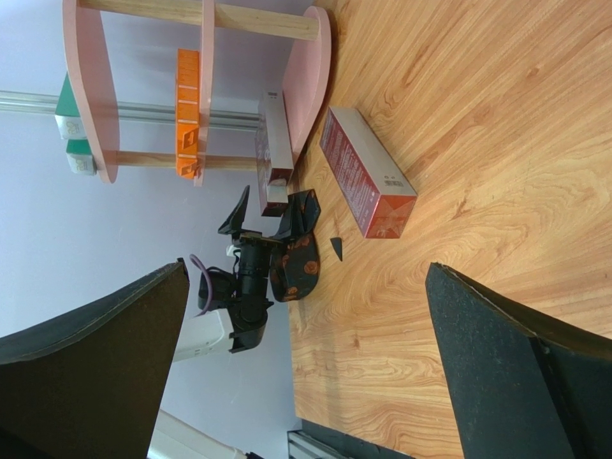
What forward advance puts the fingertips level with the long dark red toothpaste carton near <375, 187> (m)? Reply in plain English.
The along-axis distance from the fingertips to the long dark red toothpaste carton near <375, 187> works out to 0.199 m.
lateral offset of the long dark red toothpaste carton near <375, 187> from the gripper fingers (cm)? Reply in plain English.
The left/right displacement of the long dark red toothpaste carton near <375, 187> relative to the tool tip is 6.6 cm right.
